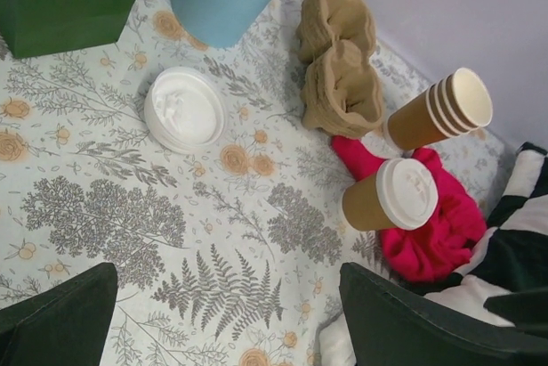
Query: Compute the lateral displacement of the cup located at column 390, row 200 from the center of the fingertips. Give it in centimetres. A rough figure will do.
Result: Roughly 18 centimetres to the right.
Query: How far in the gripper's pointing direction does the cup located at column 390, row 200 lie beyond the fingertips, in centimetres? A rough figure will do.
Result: Still 22 centimetres.
